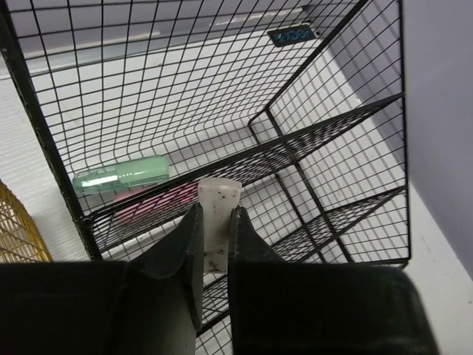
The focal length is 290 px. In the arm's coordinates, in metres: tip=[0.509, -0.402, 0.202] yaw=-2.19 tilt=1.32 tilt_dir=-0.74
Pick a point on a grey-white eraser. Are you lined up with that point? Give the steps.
Grey-white eraser: at (219, 191)
Going straight down, the gripper lands at: (220, 212)
Offset right in the image ≈ -0.005 m
Offset up in the image ≈ 0.007 m
Image right, in the arm's axes = (cos(yaw), sin(yaw)) = (cos(-2.19), sin(-2.19)) = (-0.580, -0.814)
Image up, in the arm's axes = (-sin(yaw), cos(yaw)) = (0.814, -0.580)
Move = offset right × image right + offset up × image up = -0.005 × (-0.580, -0.814) + 0.007 × (0.814, -0.580) = (0.009, 0.000) m
Target = tip + move = (0.509, -0.402) + (0.009, 0.000) = (0.518, -0.402) m
Length of the move = √(0.009² + 0.000²) = 0.009 m
Lined up (within 0.02 m)? 0.009 < 0.02, so yes
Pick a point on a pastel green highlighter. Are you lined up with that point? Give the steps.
Pastel green highlighter: at (122, 176)
Going straight down, the gripper lands at: (220, 212)
Offset right in the image ≈ -0.044 m
Offset up in the image ≈ 0.078 m
Image right, in the arm's axes = (cos(yaw), sin(yaw)) = (cos(-2.19), sin(-2.19)) = (-0.580, -0.814)
Image up, in the arm's axes = (-sin(yaw), cos(yaw)) = (0.814, -0.580)
Move = offset right × image right + offset up × image up = -0.044 × (-0.580, -0.814) + 0.078 × (0.814, -0.580) = (0.089, -0.009) m
Target = tip + move = (0.509, -0.402) + (0.089, -0.009) = (0.598, -0.411) m
Length of the move = √(0.089² + (-0.009)²) = 0.089 m
Lined up (within 0.02 m)? 0.089 ≥ 0.02, so no
